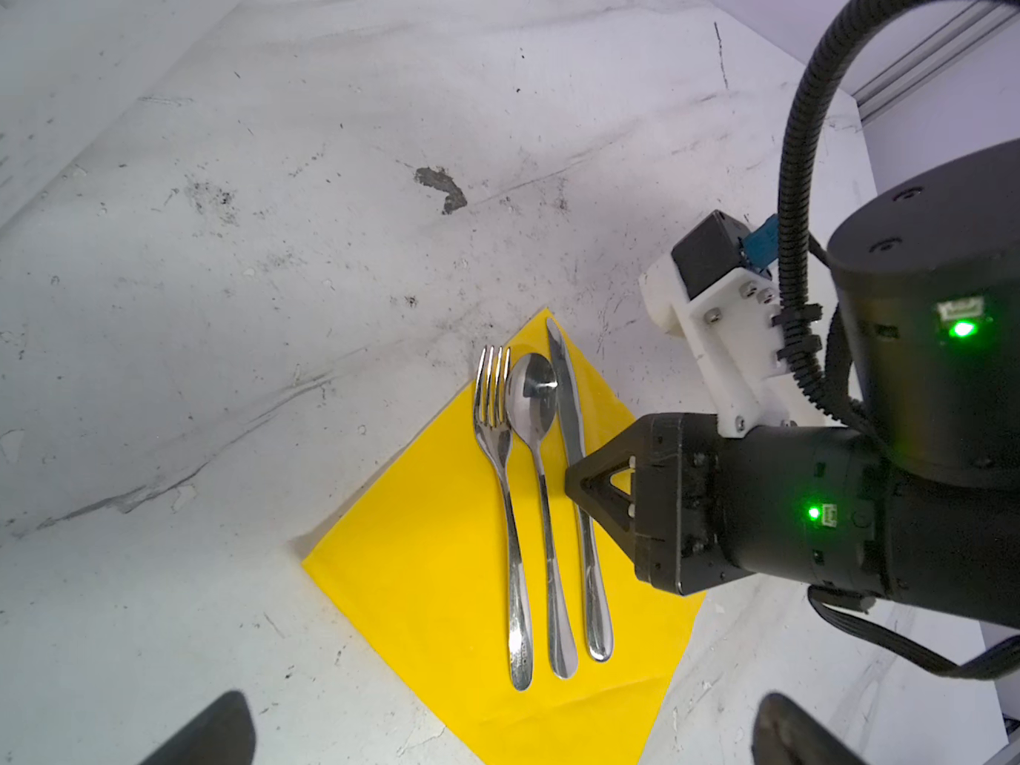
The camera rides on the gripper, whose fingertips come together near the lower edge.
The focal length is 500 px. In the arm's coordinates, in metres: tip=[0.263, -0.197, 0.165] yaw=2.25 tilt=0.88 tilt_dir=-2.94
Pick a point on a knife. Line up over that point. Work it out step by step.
Knife: at (568, 402)
Spot straight below the gripper: (336, 656)
Offset right in the image ~ 0.122 m
Offset up in the image ~ 0.128 m
Image right, in the arm's axes = (cos(yaw), sin(yaw)) = (cos(2.25), sin(2.25)) = (-0.628, 0.778)
Image up, in the arm's axes = (-sin(yaw), cos(yaw)) = (-0.778, -0.628)
Move = offset right * image right + offset up * image up = 0.122 * (-0.628, 0.778) + 0.128 * (-0.778, -0.628) = (-0.176, 0.015) m
New position = tip + move = (0.263, -0.197) + (-0.176, 0.015) = (0.087, -0.182) m
Distance to move = sqrt((-0.176)**2 + 0.015**2) = 0.177 m
Lined up already (within 0.02 m)? 0.177 >= 0.02, so no
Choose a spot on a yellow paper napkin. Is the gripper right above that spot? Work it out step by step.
Yellow paper napkin: at (411, 560)
Spot straight below the gripper: (336, 656)
Offset right in the image ~ 0.030 m
Offset up in the image ~ 0.039 m
Image right, in the arm's axes = (cos(yaw), sin(yaw)) = (cos(2.25), sin(2.25)) = (-0.628, 0.778)
Image up, in the arm's axes = (-sin(yaw), cos(yaw)) = (-0.778, -0.628)
Move = offset right * image right + offset up * image up = 0.030 * (-0.628, 0.778) + 0.039 * (-0.778, -0.628) = (-0.049, -0.001) m
New position = tip + move = (0.263, -0.197) + (-0.049, -0.001) = (0.214, -0.198) m
Distance to move = sqrt((-0.049)**2 + (-0.001)**2) = 0.049 m
Lined up (within 0.02 m)? 0.049 >= 0.02, so no
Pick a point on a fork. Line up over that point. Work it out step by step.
Fork: at (494, 362)
Spot straight below the gripper: (336, 656)
Offset right in the image ~ 0.072 m
Offset up in the image ~ 0.142 m
Image right, in the arm's axes = (cos(yaw), sin(yaw)) = (cos(2.25), sin(2.25)) = (-0.628, 0.778)
Image up, in the arm's axes = (-sin(yaw), cos(yaw)) = (-0.778, -0.628)
Move = offset right * image right + offset up * image up = 0.072 * (-0.628, 0.778) + 0.142 * (-0.778, -0.628) = (-0.156, -0.033) m
New position = tip + move = (0.263, -0.197) + (-0.156, -0.033) = (0.107, -0.230) m
Distance to move = sqrt((-0.156)**2 + (-0.033)**2) = 0.159 m
Lined up already (within 0.02 m)? 0.159 >= 0.02, so no
